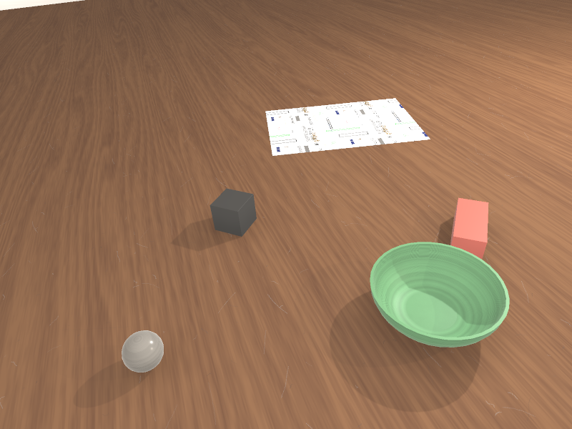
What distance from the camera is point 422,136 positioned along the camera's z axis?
0.78m

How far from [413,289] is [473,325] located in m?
0.07

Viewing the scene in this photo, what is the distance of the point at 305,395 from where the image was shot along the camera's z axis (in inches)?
15.14

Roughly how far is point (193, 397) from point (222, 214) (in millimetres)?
247

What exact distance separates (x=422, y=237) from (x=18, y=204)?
0.64 m

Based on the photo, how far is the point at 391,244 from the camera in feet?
1.79

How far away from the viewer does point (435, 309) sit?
1.473 feet

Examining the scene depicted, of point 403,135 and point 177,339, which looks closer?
point 177,339

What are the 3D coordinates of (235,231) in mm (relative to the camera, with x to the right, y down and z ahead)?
(-70, 23, 575)

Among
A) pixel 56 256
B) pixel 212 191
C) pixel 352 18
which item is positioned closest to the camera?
pixel 56 256

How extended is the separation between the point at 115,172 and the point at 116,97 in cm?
40.5

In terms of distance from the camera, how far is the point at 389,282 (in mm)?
470

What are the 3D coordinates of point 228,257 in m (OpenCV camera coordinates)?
(-0.076, 0.057, 0.543)

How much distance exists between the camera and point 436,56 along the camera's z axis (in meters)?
1.17

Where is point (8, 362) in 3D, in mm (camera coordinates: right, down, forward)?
(-292, 155, 434)

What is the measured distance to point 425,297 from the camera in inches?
18.25

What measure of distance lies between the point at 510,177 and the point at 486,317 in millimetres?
320

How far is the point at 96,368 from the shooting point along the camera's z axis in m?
0.42

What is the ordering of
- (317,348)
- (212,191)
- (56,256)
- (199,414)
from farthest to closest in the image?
(212,191) > (56,256) > (317,348) > (199,414)

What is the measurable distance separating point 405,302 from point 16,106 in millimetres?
1080

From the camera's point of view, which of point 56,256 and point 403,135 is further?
point 403,135

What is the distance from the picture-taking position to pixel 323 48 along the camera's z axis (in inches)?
51.20

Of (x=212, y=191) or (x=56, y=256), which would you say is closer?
(x=56, y=256)
